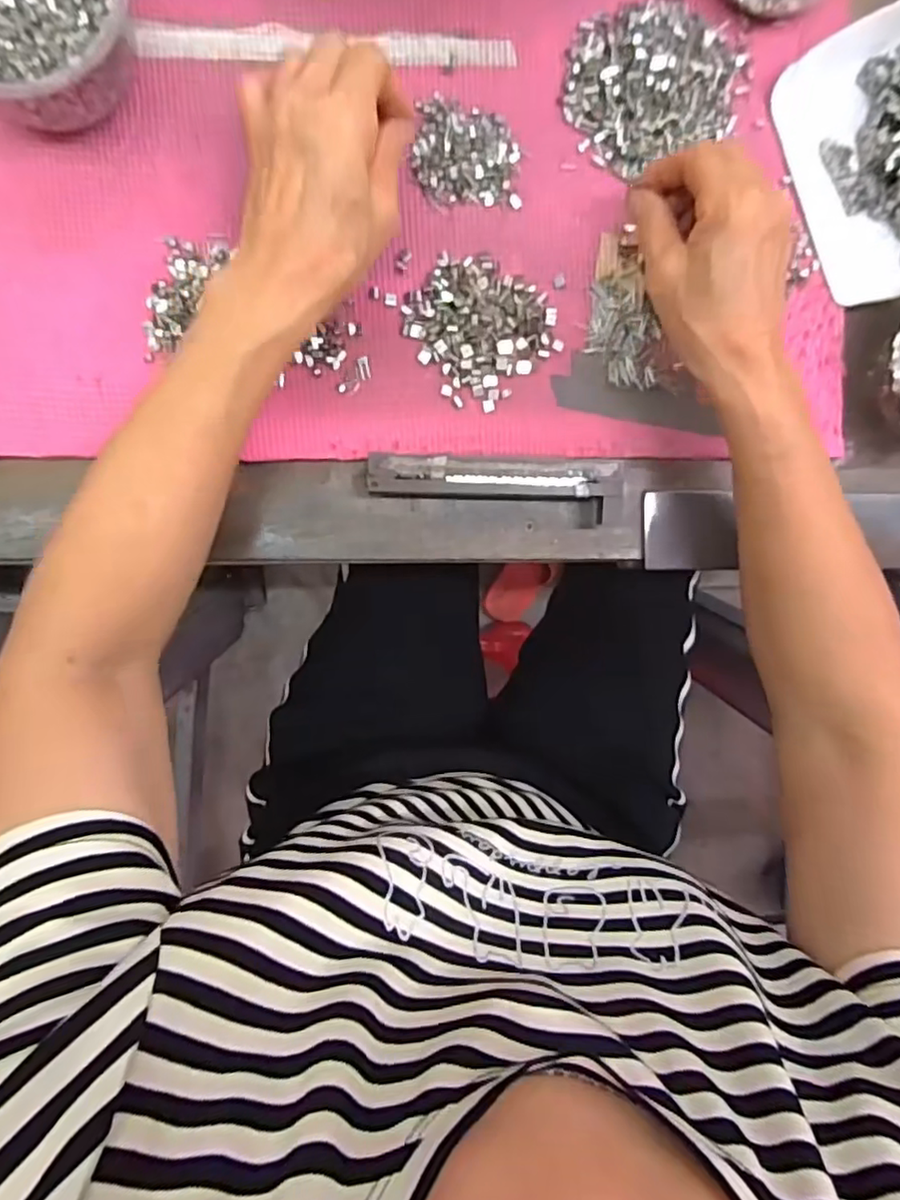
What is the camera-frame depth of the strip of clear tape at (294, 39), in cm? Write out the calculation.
Edge pixels: (132, 39), (516, 51)
Real size across the line of sight: about 21.9 cm
Apparent size = sqrt((516 - 132)^2 + (51 - 39)^2) = 384 px
Focal length: about 630 px
Distance from the camera = focal length * real size / apparent size = 630 * 21.9 / 384 = 35.9 cm
